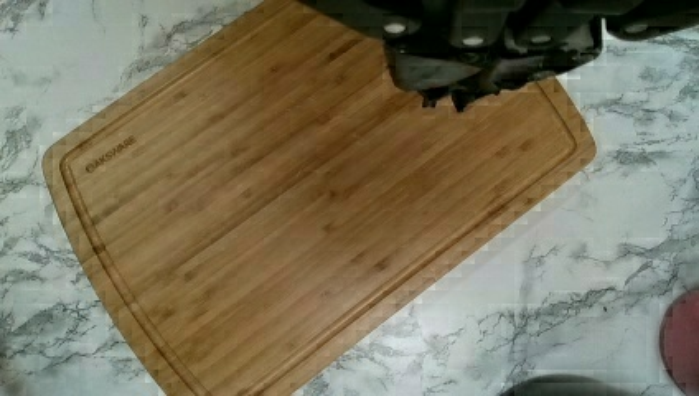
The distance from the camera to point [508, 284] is 428 mm.
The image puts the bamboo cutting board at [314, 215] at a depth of 427 mm.
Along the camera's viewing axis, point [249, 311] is 413 mm out.
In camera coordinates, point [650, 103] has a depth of 459 mm.
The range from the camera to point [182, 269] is 422 mm.
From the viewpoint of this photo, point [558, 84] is 443 mm away.
